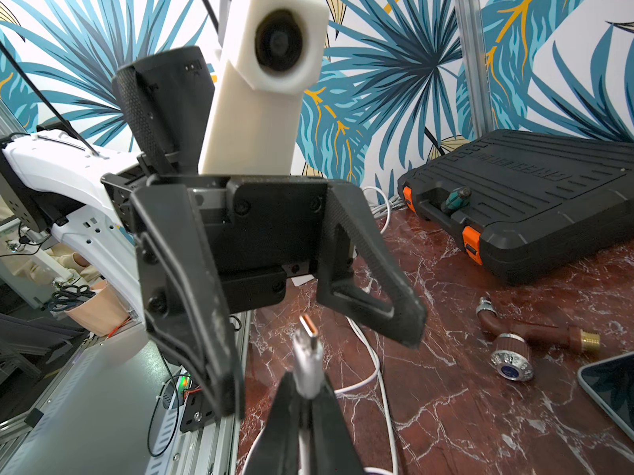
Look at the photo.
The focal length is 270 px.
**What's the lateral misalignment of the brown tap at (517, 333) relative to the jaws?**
From here, 0.245 metres right.

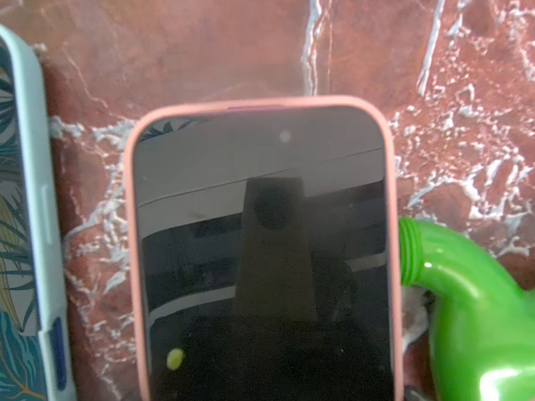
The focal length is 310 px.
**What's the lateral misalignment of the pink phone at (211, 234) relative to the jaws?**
From here, 0.017 metres left.

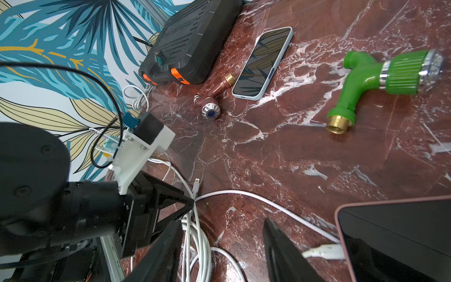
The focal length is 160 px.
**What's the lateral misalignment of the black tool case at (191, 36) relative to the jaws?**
From here, 0.081 metres left.

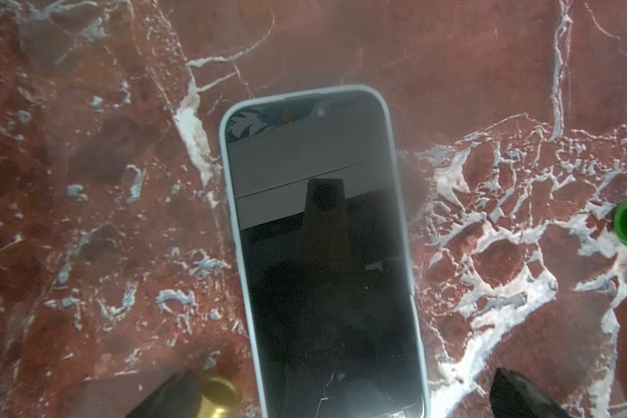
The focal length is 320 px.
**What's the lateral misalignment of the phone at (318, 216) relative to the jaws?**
From here, 0.012 metres left.

